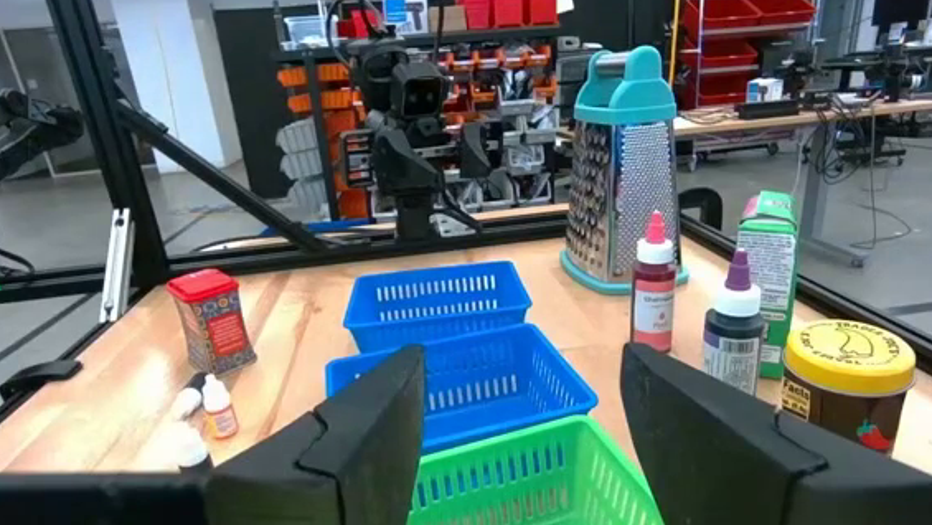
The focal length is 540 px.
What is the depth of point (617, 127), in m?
0.525
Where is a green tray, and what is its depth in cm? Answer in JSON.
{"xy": [530, 499], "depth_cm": 28.6}
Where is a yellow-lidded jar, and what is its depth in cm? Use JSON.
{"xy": [850, 360], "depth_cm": 23.0}
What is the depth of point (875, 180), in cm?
378.3
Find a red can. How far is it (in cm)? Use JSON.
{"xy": [205, 293], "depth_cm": 45.0}
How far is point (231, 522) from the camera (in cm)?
3.7
